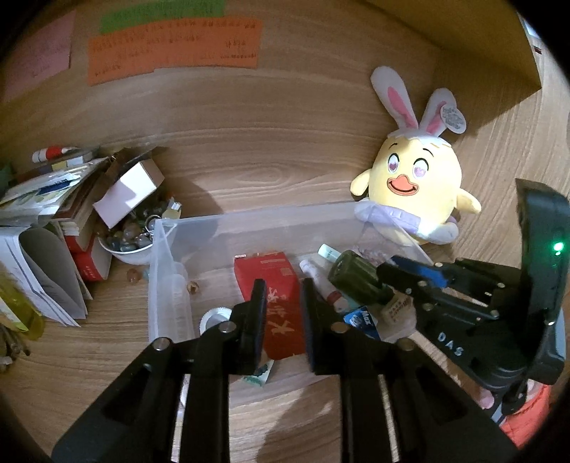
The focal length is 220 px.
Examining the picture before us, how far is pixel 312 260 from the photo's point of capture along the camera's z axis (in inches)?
10.78

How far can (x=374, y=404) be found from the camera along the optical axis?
41mm

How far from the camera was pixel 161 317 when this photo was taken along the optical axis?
123mm

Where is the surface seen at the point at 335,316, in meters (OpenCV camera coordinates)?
(0.022, 0.038, 0.088)

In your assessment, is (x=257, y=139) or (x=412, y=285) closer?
(x=412, y=285)

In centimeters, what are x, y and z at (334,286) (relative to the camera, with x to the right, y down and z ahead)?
(4.9, 5.6, 20.8)

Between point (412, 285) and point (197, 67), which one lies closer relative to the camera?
point (412, 285)

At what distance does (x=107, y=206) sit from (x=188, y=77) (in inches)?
6.48

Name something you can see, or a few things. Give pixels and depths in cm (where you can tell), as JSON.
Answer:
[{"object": "dark green bottle", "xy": [356, 278], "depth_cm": 20.9}, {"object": "white box", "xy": [128, 192], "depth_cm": 17.4}, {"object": "white tube", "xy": [322, 283], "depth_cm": 21.1}, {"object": "red box", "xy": [274, 285], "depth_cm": 19.9}, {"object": "clear plastic bin", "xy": [249, 224]}]

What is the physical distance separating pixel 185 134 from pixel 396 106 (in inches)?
11.86

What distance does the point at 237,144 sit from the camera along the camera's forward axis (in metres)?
0.263

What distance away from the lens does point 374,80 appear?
9.70 inches

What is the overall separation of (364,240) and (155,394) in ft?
0.972

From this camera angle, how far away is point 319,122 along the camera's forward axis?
280 millimetres

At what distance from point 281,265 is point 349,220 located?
0.111 m

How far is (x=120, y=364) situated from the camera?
133mm

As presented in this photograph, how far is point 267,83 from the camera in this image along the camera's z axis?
0.222 metres

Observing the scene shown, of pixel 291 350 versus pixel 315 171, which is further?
pixel 315 171
